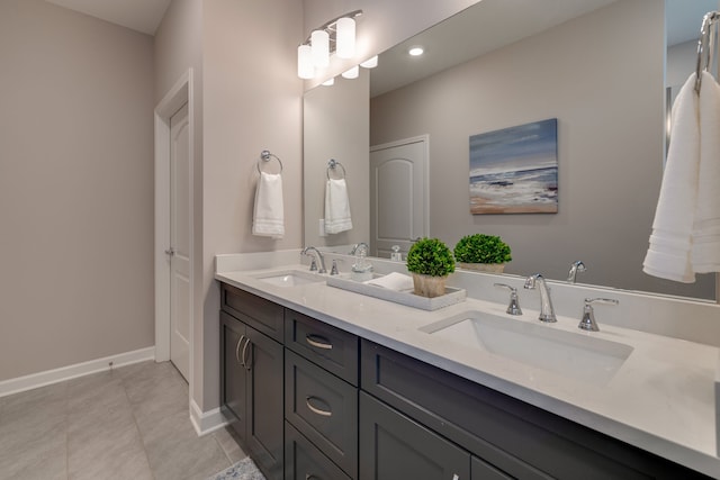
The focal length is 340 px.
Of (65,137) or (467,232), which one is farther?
(65,137)

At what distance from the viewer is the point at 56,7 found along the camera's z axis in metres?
2.43

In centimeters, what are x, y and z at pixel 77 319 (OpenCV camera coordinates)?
(-212, 60, 259)

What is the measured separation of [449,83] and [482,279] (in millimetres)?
829

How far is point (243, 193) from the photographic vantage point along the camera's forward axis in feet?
6.63

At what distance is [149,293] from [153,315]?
0.19 m

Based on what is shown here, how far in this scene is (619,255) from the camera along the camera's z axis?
1.02 m

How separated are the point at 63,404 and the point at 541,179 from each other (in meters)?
2.98

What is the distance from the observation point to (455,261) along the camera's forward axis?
1.41m

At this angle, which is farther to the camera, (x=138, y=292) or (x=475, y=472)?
(x=138, y=292)

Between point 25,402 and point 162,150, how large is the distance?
193cm

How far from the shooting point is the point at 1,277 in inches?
91.0

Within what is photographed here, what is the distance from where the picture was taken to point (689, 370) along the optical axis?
2.34 ft

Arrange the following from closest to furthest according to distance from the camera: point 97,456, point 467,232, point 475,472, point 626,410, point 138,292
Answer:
1. point 626,410
2. point 475,472
3. point 467,232
4. point 97,456
5. point 138,292

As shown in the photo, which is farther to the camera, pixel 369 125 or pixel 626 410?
pixel 369 125

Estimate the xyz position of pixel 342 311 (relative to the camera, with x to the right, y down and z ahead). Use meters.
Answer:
(-0.06, 0.24, 1.13)

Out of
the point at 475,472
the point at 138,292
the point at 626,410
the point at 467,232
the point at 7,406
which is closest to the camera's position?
the point at 626,410

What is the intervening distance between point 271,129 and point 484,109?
4.28 ft

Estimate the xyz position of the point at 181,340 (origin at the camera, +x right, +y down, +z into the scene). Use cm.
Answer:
(-135, 76, 262)

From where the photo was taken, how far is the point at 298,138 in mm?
2254

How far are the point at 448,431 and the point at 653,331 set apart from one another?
646mm

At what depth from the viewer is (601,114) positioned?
105 centimetres

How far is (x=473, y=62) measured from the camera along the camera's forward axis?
4.51 feet
